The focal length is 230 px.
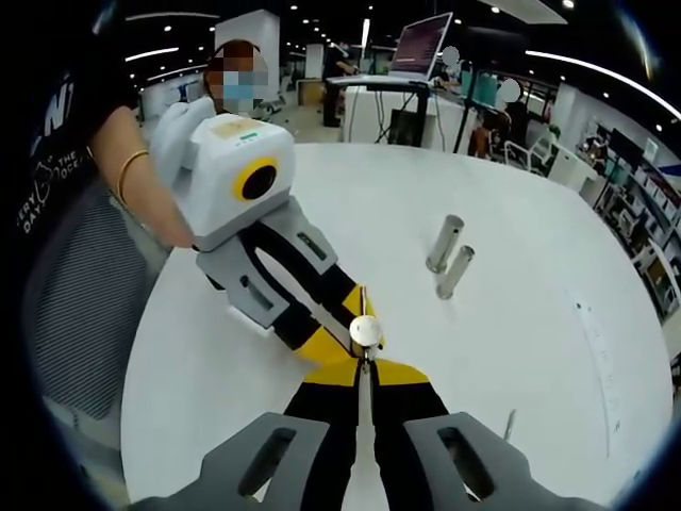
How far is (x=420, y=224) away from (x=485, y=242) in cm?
9.8

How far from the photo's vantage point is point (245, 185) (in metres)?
0.10

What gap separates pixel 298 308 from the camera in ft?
0.43

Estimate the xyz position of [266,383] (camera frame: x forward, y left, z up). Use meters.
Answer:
(0.150, 0.071, -0.099)

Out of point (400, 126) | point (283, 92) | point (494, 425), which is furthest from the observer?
point (283, 92)

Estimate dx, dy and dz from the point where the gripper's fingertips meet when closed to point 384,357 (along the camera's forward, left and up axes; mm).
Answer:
(47, -20, -18)

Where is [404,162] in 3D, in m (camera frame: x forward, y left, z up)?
(0.436, -0.105, 0.205)

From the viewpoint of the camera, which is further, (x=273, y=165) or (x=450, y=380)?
(x=450, y=380)

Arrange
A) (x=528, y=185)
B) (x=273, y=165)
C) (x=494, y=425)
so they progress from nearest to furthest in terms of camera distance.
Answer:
(x=273, y=165), (x=494, y=425), (x=528, y=185)

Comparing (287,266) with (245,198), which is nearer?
(245,198)

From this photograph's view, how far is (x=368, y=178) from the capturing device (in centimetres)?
37.2

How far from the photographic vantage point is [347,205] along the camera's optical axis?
31.1 cm

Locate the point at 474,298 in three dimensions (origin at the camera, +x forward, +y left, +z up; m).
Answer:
(0.215, -0.127, -0.042)

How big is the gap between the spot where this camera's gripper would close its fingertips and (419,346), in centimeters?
7.6

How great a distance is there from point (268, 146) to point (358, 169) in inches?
12.76

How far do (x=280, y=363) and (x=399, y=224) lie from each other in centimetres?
21.8

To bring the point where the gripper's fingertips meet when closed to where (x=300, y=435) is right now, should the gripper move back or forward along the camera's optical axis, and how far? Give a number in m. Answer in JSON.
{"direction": "back", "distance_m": 0.079}

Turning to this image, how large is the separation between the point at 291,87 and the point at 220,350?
5.29 metres

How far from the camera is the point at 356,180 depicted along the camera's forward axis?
366 millimetres

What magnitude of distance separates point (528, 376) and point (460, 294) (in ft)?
0.40

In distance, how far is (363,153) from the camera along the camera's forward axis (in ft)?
1.49

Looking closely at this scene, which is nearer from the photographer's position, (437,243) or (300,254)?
(300,254)

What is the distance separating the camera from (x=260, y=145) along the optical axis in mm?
88

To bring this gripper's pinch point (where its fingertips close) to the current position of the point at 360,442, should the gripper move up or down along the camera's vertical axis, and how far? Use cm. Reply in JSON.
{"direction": "down", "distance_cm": 7.1}

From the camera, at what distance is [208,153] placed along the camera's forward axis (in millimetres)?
75

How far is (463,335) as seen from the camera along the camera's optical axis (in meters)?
0.19

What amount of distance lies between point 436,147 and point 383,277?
6.472ft
